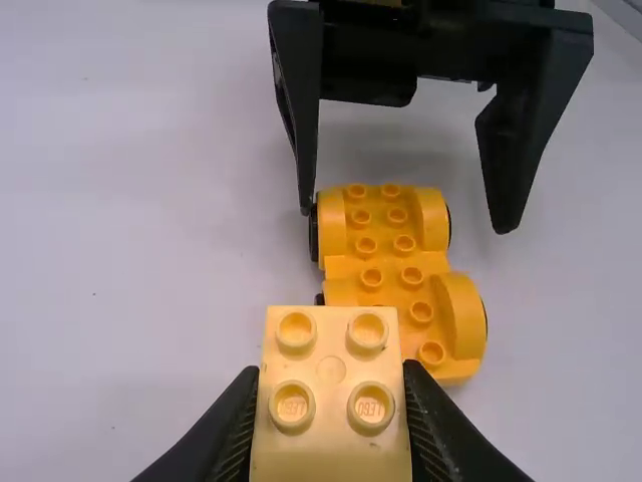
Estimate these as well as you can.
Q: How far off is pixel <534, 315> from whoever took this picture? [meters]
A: Approximately 0.171 m.
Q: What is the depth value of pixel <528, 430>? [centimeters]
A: Approximately 14.1 cm.
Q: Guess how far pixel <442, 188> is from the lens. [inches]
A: Approximately 8.7 in.
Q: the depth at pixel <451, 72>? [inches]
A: Approximately 7.4 in.
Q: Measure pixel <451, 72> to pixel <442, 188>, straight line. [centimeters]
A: Approximately 6.1 cm.
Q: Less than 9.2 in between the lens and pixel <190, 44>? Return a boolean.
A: False
